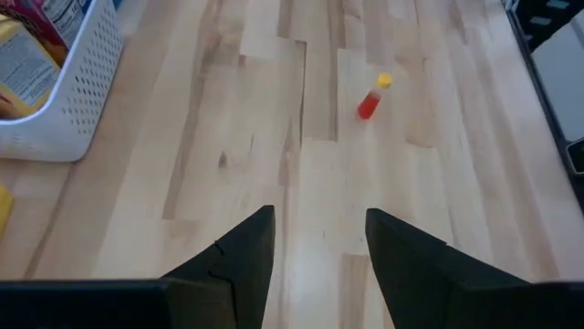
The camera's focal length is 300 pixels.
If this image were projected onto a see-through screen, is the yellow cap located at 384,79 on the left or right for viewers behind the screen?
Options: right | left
left
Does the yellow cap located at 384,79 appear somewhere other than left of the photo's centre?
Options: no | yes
yes
